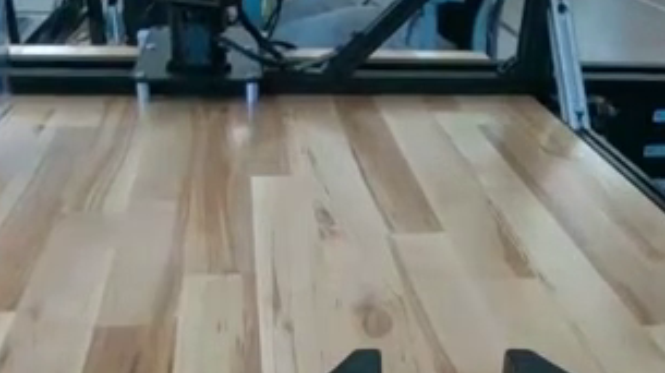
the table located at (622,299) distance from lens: 43 cm
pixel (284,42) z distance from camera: 84 cm
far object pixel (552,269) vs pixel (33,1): pixel (33,1)
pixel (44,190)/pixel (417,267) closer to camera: pixel (417,267)
